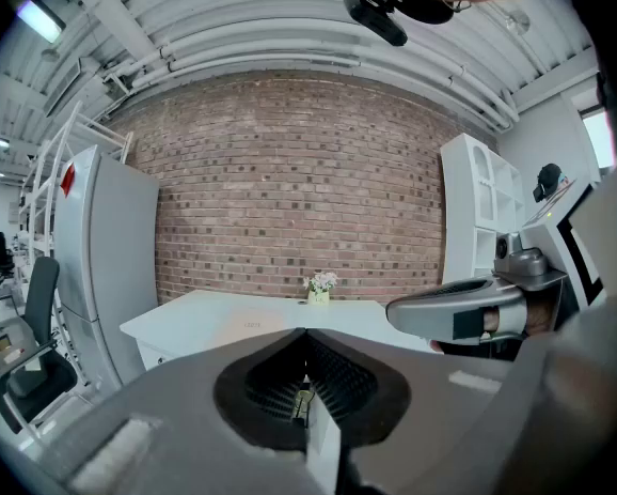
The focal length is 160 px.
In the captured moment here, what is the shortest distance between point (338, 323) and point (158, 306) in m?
1.27

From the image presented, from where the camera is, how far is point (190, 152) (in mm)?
893

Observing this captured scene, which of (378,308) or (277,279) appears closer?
(378,308)

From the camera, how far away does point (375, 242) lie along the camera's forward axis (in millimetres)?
1008

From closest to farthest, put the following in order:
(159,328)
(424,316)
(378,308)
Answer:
1. (424,316)
2. (159,328)
3. (378,308)

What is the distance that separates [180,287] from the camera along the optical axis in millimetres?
927

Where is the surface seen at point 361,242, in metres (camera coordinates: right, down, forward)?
(0.337, -0.035, 1.001)

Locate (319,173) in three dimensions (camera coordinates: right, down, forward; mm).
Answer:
(73, -466, 966)

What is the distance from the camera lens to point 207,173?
0.91 m

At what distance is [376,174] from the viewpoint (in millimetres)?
992

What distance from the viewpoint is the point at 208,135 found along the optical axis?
0.90m

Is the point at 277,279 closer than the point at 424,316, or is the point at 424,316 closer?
the point at 424,316

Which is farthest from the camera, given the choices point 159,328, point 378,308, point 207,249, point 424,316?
point 207,249

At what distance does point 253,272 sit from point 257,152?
0.78 m

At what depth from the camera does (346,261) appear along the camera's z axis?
1.00 m

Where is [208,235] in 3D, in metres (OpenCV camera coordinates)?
(-0.643, -0.079, 0.931)

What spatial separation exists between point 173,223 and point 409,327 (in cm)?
131.3

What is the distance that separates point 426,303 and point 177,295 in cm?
134.8

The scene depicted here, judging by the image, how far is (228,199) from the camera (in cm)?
93.3

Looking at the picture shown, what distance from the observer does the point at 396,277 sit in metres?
1.03

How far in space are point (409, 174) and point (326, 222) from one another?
2.384 ft

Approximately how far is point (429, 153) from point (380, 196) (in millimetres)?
643
